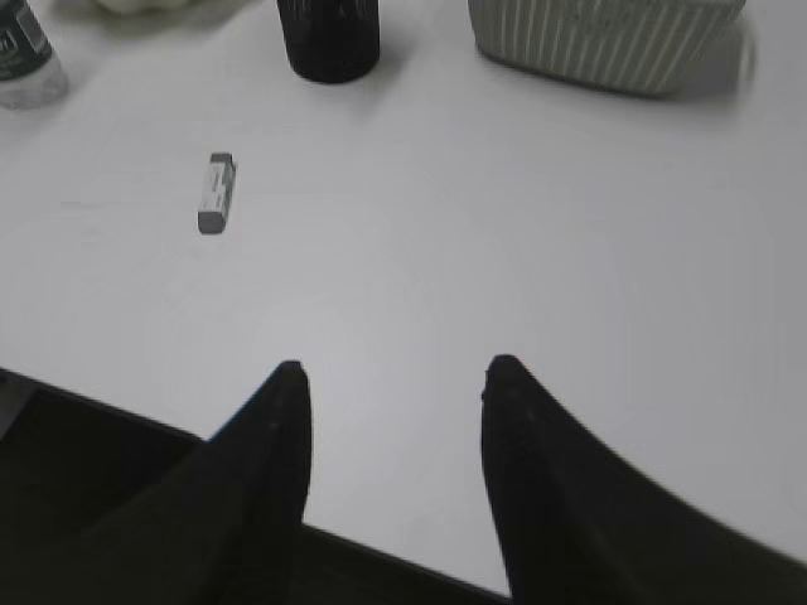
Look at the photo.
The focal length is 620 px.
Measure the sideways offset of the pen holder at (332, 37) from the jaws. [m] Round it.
0.04 m left
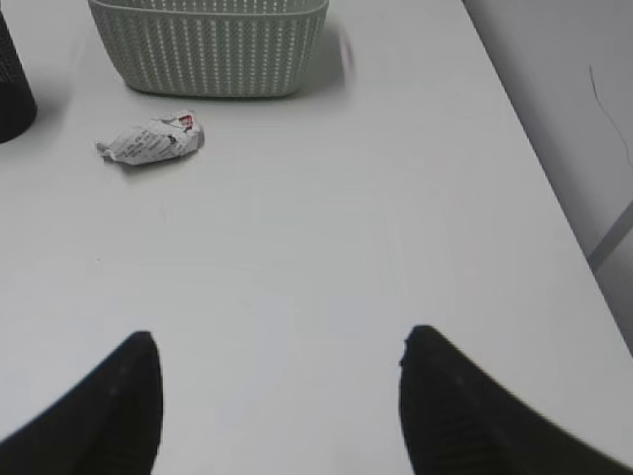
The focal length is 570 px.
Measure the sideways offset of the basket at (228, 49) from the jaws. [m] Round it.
0.04 m left
